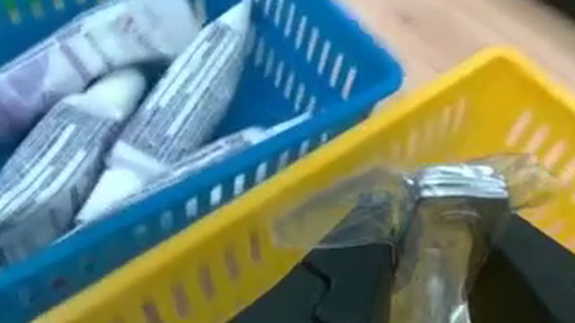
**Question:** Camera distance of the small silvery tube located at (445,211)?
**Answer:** 3.2 in

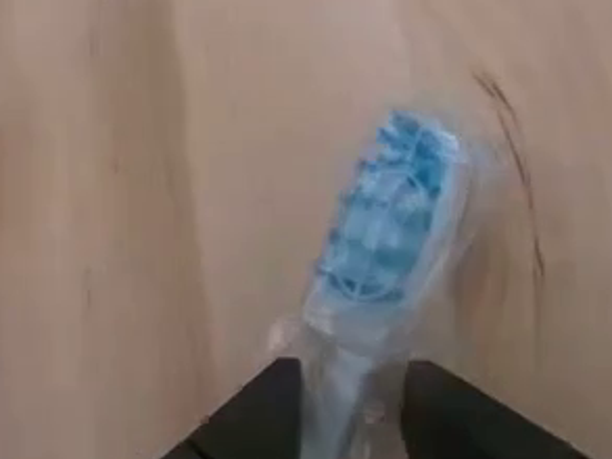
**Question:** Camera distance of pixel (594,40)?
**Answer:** 4.0 in

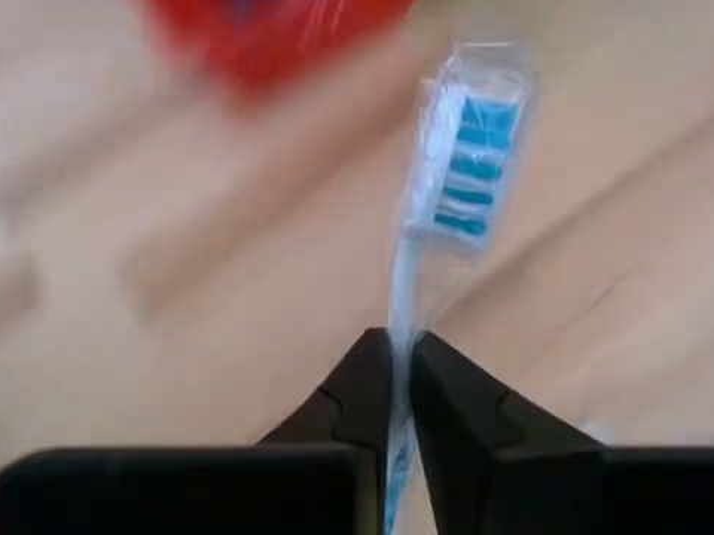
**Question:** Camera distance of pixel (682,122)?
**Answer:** 7.6 in

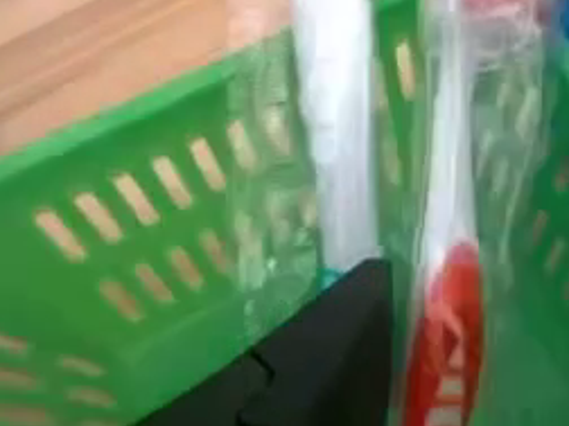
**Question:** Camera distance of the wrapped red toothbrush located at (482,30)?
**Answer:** 4.1 in

